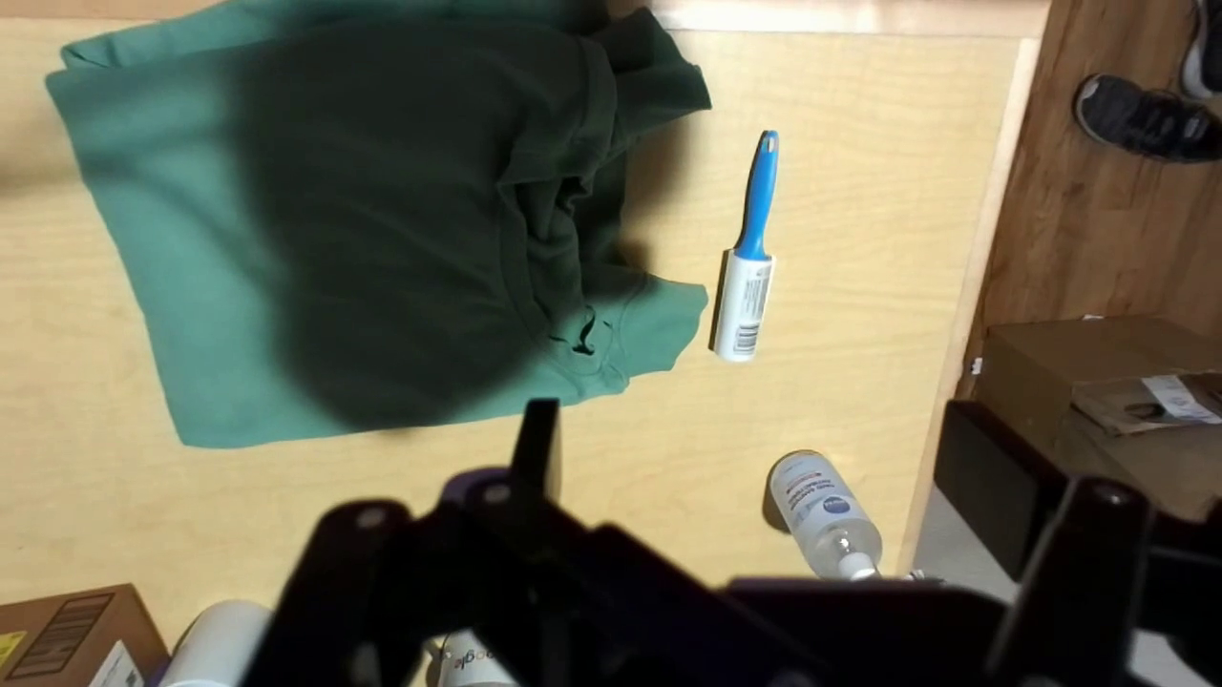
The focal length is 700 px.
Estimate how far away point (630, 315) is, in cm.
48.4
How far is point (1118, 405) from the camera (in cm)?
134.0
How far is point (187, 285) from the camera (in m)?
0.407
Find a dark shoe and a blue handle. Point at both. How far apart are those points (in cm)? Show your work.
Dark shoe: at (1156, 125), depth ≈ 125.2 cm
Blue handle: at (748, 249), depth ≈ 49.2 cm
Difference in the image plane ≈ 93.0 cm
Depth difference = 125.2 - 49.2 = 76.0 cm
Total distance = sqrt(difference in the image plane^2 + depth difference^2) = sqrt(93.0^2 + 76.0^2) = 120.1 cm
